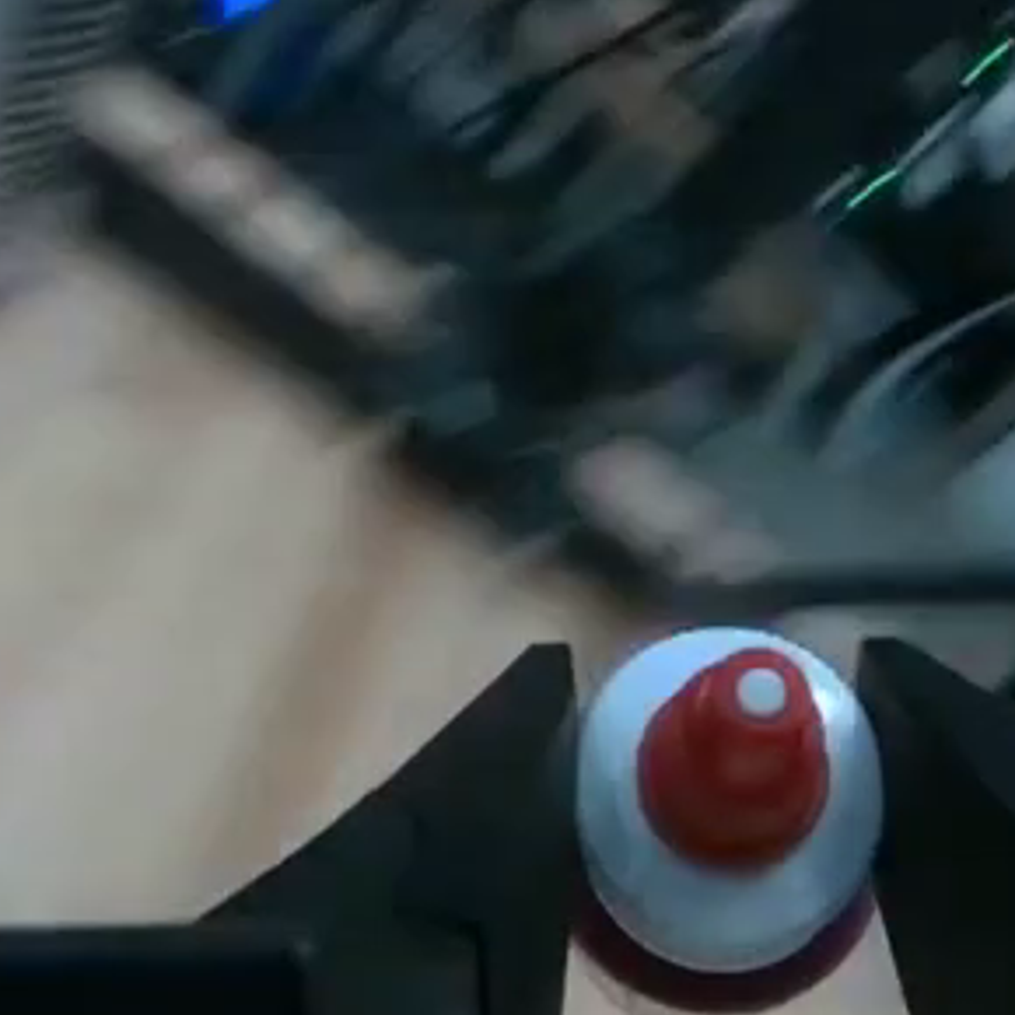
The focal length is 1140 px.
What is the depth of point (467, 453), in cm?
62.2
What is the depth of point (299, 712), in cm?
44.6
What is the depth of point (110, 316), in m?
0.53
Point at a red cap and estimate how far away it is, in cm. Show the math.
Location: (736, 733)
Edge pixels: (708, 670), (757, 867)
Apparent span = √((757 − 708)² + (867 − 670)²) = 203 px
Real span ≈ 1.6 cm
Distance from the camera = focal length × real span / apparent span = 1140 × 1.6 / 203 = 9.0 cm
